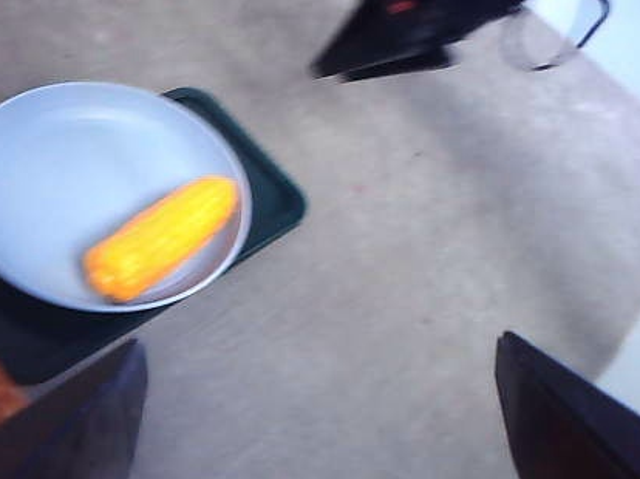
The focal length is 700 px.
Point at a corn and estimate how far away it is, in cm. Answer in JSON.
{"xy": [161, 237], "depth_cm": 50.3}
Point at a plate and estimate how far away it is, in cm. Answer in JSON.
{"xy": [50, 163], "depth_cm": 54.3}
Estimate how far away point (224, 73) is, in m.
0.681
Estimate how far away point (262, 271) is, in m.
0.553
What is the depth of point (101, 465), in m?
0.103
